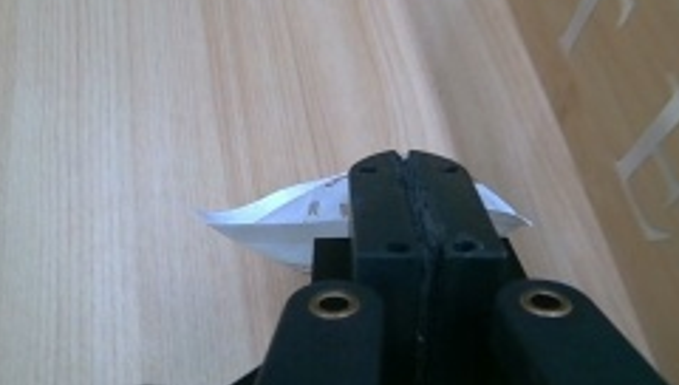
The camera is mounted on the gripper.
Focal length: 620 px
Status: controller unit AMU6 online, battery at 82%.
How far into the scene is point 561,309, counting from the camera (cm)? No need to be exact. 7 cm
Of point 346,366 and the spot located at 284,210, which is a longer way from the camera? the spot located at 284,210
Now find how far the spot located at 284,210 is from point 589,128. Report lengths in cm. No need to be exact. 10 cm
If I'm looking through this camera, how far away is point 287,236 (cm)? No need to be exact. 13 cm
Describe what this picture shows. A black gripper with its jaws closed is over a white, paper-like item with some printing on it, above a light wood-grain surface.
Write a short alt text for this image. Black gripper jaws at a white paper-like item over a light wooden surface.
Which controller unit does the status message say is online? The controller unit online is AMU6.
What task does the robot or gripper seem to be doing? Gripping a white paper item
